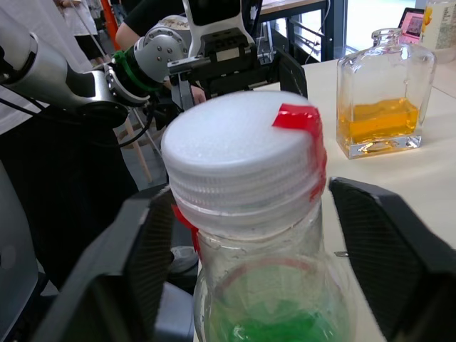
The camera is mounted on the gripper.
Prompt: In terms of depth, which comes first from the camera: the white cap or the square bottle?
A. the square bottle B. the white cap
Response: B

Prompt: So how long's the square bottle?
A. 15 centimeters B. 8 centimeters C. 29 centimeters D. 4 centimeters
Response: A

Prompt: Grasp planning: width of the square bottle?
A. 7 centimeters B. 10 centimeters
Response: B

